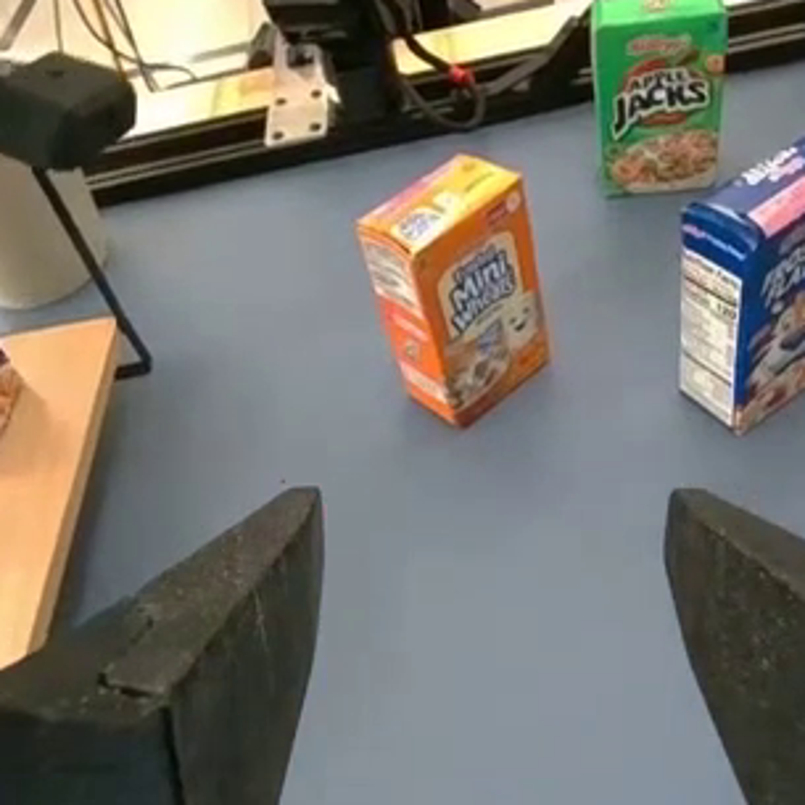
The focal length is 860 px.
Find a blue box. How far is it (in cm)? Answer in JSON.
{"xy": [772, 233], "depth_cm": 34.0}
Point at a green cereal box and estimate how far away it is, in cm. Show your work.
Position in the image: (661, 25)
Edge pixels: (594, 91), (721, 84)
Apparent size = √((721 − 594)² + (91 − 84)²) = 127 px
Physical size ≈ 7.4 cm
Distance from the camera = focal length × physical size ÷ apparent size = 860 × 7.4 ÷ 127 = 50.1 cm
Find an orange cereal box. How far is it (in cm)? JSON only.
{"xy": [444, 238], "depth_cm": 38.3}
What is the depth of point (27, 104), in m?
0.33
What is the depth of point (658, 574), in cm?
38.1
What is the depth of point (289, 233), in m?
0.60
